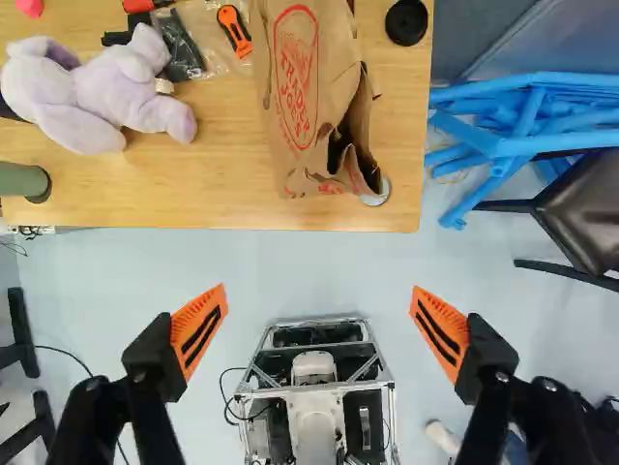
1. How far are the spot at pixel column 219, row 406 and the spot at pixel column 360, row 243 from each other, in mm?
Approximately 1334 millimetres.
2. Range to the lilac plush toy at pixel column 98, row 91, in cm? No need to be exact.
Approximately 41 centimetres.
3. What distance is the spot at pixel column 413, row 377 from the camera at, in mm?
Approximately 1387 millimetres.
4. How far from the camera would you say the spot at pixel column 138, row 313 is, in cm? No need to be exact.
Approximately 135 centimetres.
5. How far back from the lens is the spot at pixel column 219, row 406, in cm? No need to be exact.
Approximately 142 centimetres.
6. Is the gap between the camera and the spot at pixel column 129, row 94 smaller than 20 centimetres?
No.
